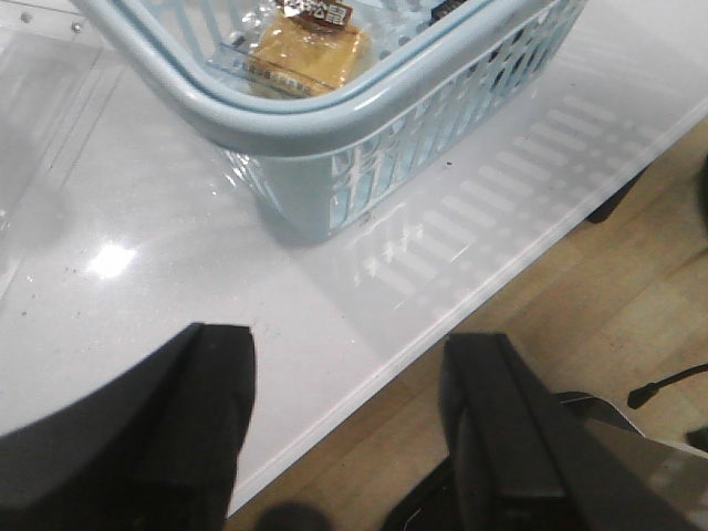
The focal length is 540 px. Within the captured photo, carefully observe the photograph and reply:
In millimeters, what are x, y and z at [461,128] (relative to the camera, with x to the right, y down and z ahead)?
(76, -79, 385)

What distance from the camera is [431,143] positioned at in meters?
0.36

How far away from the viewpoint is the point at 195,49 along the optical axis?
401 millimetres

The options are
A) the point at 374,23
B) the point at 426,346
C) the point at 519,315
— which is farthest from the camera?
the point at 519,315

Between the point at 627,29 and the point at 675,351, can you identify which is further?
the point at 675,351

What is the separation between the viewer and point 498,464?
7.7 cm

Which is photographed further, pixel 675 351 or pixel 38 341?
pixel 675 351

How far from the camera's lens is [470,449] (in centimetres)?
8.7

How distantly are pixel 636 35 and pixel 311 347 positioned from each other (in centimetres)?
37.1

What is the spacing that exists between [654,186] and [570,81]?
1.02 metres

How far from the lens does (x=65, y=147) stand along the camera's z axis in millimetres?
416

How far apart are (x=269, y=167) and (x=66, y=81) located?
27.0 centimetres

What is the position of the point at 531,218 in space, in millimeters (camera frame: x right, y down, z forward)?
(127, -16, 390)

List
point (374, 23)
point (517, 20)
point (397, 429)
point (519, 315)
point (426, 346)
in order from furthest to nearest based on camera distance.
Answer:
point (519, 315)
point (397, 429)
point (374, 23)
point (426, 346)
point (517, 20)

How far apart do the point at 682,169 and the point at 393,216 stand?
1212 mm

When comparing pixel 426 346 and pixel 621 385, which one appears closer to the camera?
pixel 426 346

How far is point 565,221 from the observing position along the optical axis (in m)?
0.39

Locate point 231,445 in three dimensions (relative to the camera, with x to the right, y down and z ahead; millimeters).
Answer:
(-21, 35, 94)

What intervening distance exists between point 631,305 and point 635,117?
2.888 ft

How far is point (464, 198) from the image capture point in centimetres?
39.6

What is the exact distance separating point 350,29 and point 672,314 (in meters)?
1.08

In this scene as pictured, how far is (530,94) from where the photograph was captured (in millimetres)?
432

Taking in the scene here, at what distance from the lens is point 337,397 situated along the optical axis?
34.0cm
